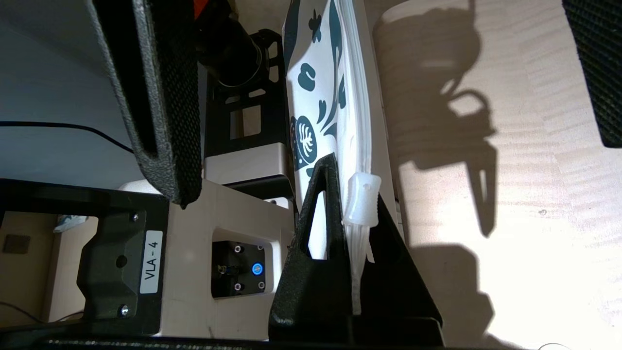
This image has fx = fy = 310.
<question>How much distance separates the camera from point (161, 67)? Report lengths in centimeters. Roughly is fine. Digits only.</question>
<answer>6</answer>
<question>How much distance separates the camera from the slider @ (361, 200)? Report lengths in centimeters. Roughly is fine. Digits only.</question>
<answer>7</answer>
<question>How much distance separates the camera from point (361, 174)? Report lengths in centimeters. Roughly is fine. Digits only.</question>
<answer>7</answer>
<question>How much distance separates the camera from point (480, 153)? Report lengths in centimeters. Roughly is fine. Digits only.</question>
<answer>28</answer>
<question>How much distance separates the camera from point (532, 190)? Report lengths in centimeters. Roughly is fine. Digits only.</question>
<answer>26</answer>
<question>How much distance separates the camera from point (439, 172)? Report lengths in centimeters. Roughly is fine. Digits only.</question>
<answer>29</answer>
